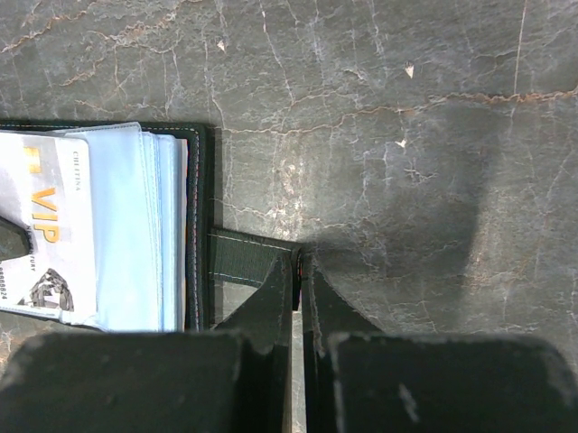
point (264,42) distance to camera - 5.7 in
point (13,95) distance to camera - 7.6 in
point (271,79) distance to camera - 5.8 in
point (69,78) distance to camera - 7.1 in
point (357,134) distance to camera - 5.5 in
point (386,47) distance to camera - 5.1 in
